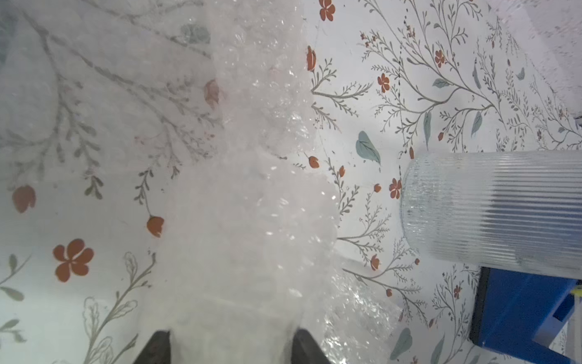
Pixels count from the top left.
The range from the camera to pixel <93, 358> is 0.11 metres.
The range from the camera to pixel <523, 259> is 0.21 metres.
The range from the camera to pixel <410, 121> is 0.25 metres.
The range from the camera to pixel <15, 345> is 0.09 metres.
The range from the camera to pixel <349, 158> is 0.21 metres.
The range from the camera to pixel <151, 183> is 0.12 metres.
